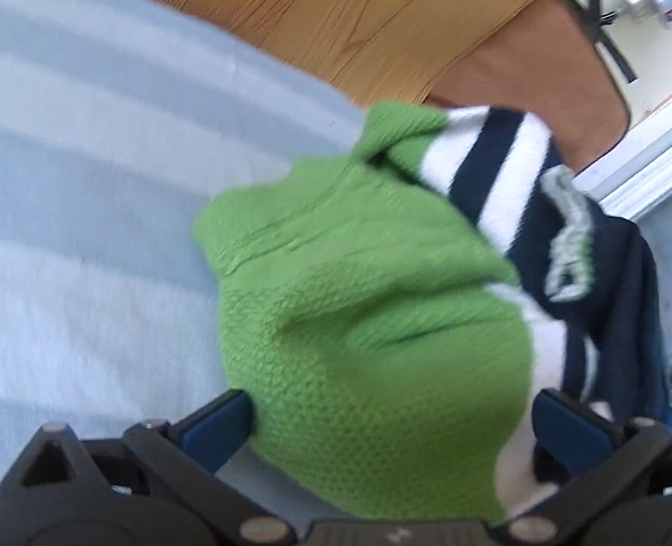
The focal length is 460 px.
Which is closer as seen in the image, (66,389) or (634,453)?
(634,453)

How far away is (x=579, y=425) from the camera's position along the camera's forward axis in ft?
0.330

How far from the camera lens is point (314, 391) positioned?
12.8 centimetres

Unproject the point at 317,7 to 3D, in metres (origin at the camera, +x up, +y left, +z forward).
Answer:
(0.249, 0.025, 0.374)

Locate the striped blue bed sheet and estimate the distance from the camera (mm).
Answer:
(34, 162), 169 mm

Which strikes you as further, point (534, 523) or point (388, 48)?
point (388, 48)

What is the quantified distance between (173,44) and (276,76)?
107 mm

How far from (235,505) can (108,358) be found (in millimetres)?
106

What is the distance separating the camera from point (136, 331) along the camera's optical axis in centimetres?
16.2

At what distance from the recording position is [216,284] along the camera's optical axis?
0.201 m

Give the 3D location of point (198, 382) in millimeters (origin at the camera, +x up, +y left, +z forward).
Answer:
(-41, 54, 166)

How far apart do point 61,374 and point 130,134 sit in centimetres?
13.8

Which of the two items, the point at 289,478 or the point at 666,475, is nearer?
the point at 666,475

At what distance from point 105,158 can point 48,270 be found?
0.240 feet

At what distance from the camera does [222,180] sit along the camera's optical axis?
9.72 inches

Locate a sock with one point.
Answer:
[376, 333]

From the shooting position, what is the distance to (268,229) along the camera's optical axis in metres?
0.172

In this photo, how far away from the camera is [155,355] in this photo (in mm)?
161

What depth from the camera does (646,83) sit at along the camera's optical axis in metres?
0.522
